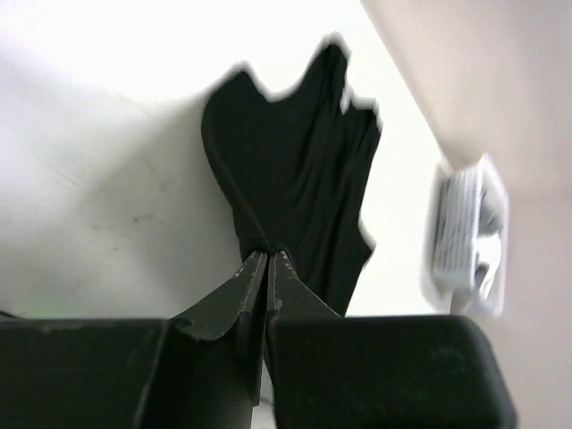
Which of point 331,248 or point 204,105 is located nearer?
point 204,105

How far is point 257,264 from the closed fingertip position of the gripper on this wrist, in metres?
0.030

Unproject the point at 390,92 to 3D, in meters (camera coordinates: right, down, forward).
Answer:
(0.233, -0.268, 0.730)

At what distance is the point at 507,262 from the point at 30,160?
106.3 cm

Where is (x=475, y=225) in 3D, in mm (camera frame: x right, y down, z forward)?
(437, 14, 772)

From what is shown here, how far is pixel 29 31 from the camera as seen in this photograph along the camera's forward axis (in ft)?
0.955

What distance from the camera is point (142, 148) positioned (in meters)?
0.353

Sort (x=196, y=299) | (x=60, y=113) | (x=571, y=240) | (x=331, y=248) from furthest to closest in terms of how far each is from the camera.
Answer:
(x=571, y=240) → (x=331, y=248) → (x=196, y=299) → (x=60, y=113)

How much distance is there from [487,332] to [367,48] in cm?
74.1

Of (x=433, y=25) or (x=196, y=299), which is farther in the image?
(x=433, y=25)

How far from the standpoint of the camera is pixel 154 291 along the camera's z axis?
35.4 cm

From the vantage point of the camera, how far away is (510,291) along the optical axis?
2.921 ft

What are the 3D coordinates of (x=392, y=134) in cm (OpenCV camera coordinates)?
(23.7, -17.8, 72.7)

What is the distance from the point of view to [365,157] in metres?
0.632

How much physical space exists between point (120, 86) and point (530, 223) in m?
1.056

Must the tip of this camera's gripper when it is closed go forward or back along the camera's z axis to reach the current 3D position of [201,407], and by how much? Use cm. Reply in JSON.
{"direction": "back", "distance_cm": 10.4}

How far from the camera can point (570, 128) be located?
29.75 inches

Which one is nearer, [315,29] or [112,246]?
[112,246]

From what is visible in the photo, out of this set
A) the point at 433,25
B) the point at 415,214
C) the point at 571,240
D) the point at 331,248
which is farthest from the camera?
the point at 571,240

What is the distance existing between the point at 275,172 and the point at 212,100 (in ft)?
0.389

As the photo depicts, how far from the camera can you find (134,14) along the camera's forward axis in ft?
1.163

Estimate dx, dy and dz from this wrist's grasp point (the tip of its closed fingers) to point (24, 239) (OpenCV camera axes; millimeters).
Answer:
(-203, -1, 131)

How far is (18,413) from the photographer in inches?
1.15

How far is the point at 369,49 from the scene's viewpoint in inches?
26.86

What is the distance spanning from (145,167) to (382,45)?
593 mm

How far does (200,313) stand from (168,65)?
1.209ft

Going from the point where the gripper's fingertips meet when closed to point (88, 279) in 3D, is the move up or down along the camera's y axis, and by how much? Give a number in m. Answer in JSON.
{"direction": "down", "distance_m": 0.038}
